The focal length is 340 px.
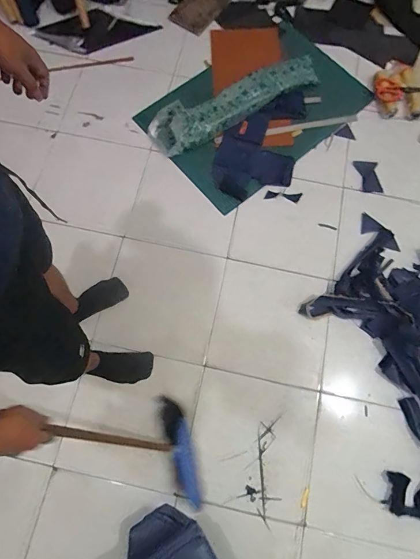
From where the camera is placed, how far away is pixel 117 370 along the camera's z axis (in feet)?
3.72

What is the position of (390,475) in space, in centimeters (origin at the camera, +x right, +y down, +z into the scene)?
(56.0, 61.0, 107.0)

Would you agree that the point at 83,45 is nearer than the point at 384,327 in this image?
No

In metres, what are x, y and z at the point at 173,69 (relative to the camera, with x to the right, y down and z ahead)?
(-0.161, -0.921, 1.509)

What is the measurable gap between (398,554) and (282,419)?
49.1 cm

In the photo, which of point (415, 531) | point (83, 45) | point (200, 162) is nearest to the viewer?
point (415, 531)

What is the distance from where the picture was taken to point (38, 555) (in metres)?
1.05

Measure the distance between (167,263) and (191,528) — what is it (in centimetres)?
81.8

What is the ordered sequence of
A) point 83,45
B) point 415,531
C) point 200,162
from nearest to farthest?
point 415,531
point 200,162
point 83,45

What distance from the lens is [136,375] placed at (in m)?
1.14

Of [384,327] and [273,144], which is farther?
[273,144]

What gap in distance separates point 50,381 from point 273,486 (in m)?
0.77

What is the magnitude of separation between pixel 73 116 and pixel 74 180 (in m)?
0.29

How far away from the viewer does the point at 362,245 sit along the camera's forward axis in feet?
4.26

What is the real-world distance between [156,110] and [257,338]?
98.0 cm

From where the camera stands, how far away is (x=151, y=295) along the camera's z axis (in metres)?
1.25

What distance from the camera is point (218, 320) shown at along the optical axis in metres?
1.24

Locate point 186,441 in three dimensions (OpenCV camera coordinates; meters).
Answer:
(-0.075, 0.520, 1.103)

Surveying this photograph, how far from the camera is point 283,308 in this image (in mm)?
1228

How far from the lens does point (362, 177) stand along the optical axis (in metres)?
1.38

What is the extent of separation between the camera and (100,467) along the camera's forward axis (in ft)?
3.51

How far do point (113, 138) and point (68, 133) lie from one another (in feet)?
0.61
